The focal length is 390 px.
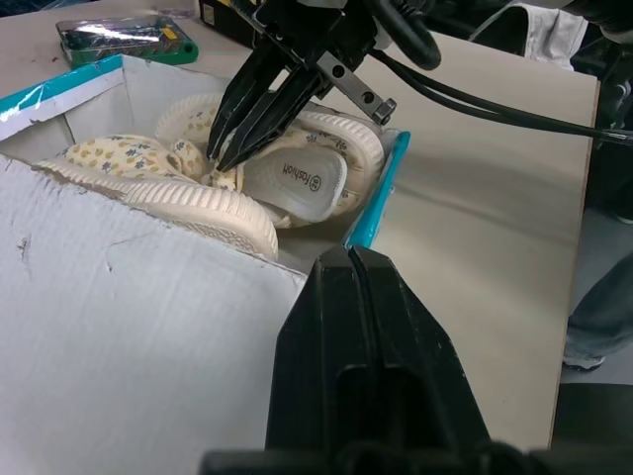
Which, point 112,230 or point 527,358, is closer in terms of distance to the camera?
point 112,230

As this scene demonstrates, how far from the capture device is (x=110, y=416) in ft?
0.39

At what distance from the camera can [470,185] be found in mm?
354

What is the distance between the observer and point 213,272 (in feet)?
0.40

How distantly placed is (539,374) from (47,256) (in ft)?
0.83

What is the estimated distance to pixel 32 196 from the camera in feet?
0.44

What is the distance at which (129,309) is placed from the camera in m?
0.12

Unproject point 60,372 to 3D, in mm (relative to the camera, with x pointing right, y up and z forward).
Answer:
(-84, -43, 125)

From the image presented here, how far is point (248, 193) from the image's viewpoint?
24.2 cm

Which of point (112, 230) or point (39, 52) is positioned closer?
point (112, 230)

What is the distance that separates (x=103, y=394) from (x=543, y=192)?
1.247ft

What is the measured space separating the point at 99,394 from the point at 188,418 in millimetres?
34

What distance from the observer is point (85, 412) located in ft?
0.41

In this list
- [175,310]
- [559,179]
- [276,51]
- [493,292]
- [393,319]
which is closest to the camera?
[393,319]

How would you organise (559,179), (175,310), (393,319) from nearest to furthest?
(393,319)
(175,310)
(559,179)

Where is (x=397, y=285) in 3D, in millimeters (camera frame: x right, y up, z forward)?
(15, -9, 74)

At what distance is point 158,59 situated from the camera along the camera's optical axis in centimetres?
46.3

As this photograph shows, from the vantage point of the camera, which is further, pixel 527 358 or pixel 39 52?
pixel 39 52

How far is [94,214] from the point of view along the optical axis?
132mm

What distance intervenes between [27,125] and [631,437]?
0.50 m

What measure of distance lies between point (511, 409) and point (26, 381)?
0.23 m

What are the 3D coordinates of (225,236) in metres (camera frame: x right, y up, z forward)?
(-0.042, 0.002, 0.177)

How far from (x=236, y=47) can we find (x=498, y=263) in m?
0.45
